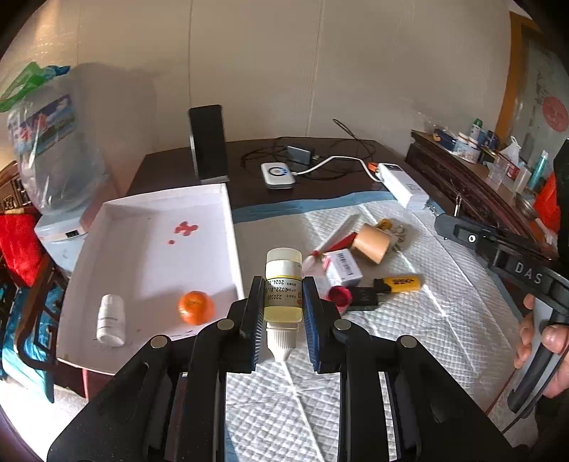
Query: Which one is deeper in the image, the tangerine @ [196, 307] or the black stand @ [208, 142]?
Result: The black stand
Query: Estimate the distance from the camera to the white-and-pink box @ [343, 268].
Result: About 0.266 m
Query: Give the depth of the white pill bottle @ [111, 325] relative to the camera.
Result: About 0.171 m
Query: Can you tell how far the red cap @ [340, 297] is from the camera?
Result: About 0.236 m
Query: Find the distance between pixel [120, 175] and the beige roll @ [372, 243].
Result: About 0.794 m
Query: Is it the yellow lighter @ [400, 284] or the power bank @ [404, 188] that's farther from the camera?
Result: The power bank
Query: From the camera's point of view, which is nearer: the white tray @ [149, 256] or pixel [370, 102]?
Result: The white tray @ [149, 256]
Query: What is the true 3D distance from the power bank @ [404, 188] to the tangerine @ [196, 307]?
Result: About 0.455 m
